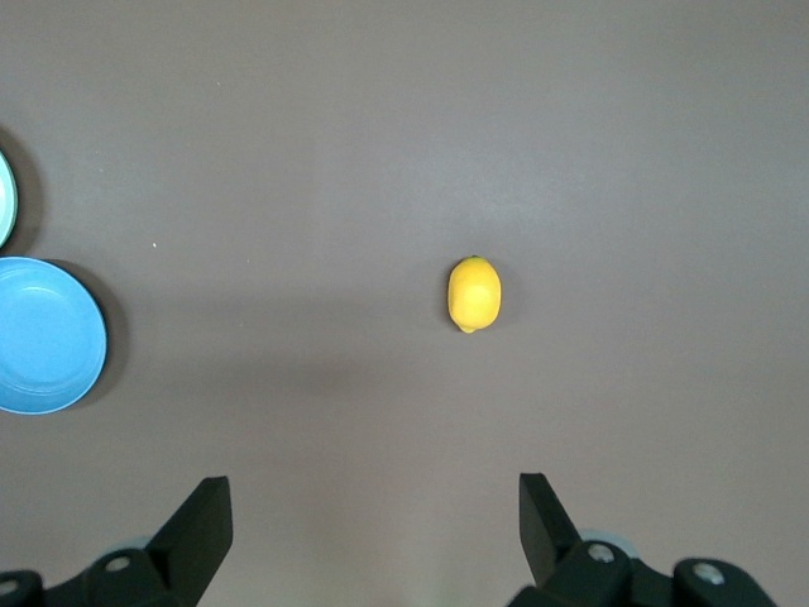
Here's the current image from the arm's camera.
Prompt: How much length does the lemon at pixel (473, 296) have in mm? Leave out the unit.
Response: 89

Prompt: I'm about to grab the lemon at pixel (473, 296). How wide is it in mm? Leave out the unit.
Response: 60

